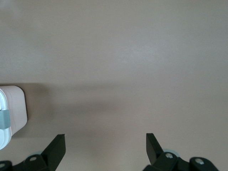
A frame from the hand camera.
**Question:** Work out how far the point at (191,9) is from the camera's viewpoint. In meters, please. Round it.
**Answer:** 0.54 meters

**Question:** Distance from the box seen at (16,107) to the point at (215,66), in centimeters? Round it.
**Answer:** 83 centimeters

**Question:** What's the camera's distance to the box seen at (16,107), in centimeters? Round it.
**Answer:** 54 centimeters

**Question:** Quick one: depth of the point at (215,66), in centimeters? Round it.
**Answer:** 57 centimeters

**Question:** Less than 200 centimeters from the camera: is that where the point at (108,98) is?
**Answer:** yes

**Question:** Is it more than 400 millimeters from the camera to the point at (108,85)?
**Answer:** yes

